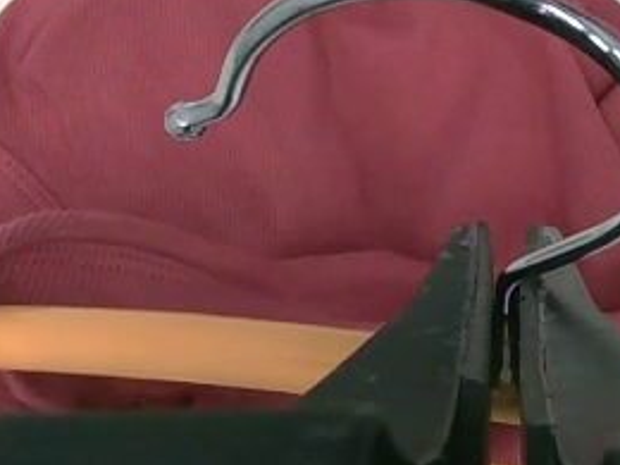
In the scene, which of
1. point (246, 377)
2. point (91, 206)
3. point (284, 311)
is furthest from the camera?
point (91, 206)

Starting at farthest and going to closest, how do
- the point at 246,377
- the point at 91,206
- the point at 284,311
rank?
the point at 91,206
the point at 284,311
the point at 246,377

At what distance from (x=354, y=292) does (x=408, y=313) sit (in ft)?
0.48

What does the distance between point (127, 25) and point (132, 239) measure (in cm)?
7.6

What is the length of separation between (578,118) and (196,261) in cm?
11.7

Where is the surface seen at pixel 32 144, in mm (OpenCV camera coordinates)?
(-75, -25, 276)

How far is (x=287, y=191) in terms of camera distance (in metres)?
0.28

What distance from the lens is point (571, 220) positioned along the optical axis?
270mm

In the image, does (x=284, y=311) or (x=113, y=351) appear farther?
(x=284, y=311)

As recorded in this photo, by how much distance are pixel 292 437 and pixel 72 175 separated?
0.25 meters

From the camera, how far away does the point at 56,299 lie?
0.706 feet

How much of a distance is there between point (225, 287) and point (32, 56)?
9.1 centimetres

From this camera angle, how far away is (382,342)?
100 millimetres

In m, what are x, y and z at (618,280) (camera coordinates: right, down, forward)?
(0.090, 0.015, 0.265)

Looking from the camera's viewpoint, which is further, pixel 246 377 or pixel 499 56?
pixel 499 56

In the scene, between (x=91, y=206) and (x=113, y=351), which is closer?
(x=113, y=351)

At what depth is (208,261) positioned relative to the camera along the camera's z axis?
23.9 centimetres

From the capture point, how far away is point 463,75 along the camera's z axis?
28.8 centimetres

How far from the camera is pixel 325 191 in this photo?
278 mm

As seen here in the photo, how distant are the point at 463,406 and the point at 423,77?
0.22 m

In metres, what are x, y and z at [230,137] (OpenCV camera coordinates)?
(-0.022, -0.028, 0.275)

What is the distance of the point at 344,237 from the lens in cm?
27.8

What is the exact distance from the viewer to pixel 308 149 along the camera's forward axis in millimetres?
280
